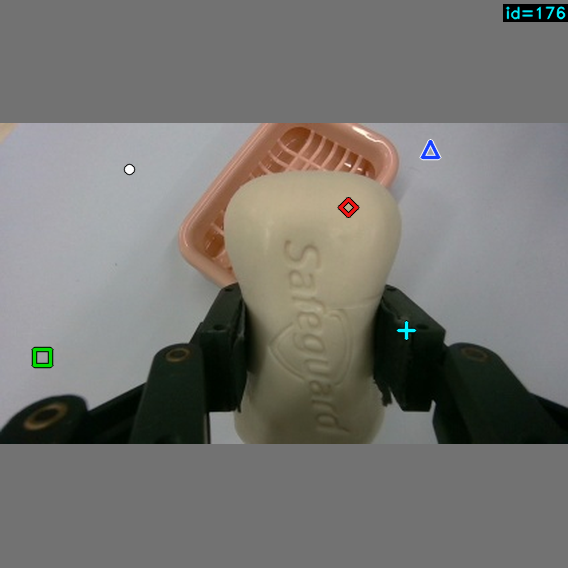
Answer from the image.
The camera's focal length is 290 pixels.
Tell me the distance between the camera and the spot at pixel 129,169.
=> 22.0 centimeters
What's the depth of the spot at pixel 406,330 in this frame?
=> 7.0 centimeters
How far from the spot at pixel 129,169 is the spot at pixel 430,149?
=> 22.0 centimeters
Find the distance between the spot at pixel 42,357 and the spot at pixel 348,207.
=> 22.8 centimeters
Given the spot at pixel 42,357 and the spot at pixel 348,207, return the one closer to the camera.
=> The spot at pixel 348,207
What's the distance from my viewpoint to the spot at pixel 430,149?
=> 19.8 centimeters
